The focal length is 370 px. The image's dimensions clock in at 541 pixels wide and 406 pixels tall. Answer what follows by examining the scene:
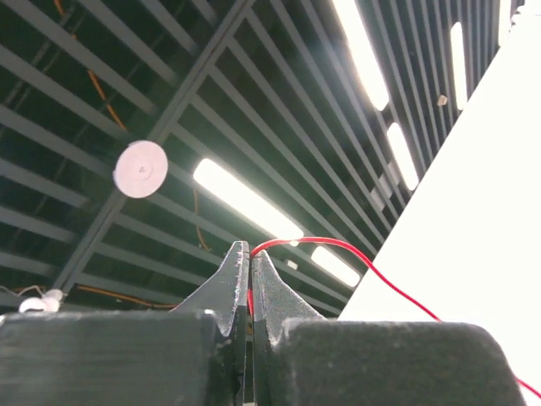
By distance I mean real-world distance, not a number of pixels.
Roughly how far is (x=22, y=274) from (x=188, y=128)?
2.878 feet

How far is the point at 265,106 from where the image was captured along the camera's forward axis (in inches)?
74.98

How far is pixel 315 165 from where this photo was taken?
2.43m

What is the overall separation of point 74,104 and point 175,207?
633 millimetres

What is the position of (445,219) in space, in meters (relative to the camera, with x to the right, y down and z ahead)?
(0.324, 0.031, 0.692)

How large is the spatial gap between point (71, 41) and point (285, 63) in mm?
1017

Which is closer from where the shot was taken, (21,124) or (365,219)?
(21,124)

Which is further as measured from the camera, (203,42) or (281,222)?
(281,222)

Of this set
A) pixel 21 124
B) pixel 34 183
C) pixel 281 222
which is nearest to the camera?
pixel 21 124

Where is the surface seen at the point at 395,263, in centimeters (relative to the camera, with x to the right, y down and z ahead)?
(23.6, 11.5, 70.4)

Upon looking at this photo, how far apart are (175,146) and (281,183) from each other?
0.79m

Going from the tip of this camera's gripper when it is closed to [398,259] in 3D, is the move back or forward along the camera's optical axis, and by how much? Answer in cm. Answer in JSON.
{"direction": "forward", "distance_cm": 55.6}

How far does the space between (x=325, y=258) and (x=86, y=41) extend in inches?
90.79

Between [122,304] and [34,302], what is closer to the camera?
[34,302]

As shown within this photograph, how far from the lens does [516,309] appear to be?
0.59 metres

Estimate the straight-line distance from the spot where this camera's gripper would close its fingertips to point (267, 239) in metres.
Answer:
2.27

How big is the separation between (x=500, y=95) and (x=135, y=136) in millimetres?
1195

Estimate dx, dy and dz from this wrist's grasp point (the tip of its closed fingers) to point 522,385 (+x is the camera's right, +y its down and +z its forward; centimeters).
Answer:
(38.3, 25.1, 40.4)

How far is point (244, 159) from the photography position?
1.95m

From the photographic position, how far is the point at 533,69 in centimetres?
71.8

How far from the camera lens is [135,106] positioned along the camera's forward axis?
55.81 inches

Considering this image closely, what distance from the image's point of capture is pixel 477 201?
26.64 inches

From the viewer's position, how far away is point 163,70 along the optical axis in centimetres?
140.2

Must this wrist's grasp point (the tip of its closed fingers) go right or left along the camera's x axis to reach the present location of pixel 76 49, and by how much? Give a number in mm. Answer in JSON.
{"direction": "left", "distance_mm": 625}

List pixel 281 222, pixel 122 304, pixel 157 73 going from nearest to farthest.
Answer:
pixel 157 73, pixel 122 304, pixel 281 222

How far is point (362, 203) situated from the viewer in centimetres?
314.0

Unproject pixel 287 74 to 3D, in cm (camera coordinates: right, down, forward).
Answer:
(8.6, -66.2, 188.5)
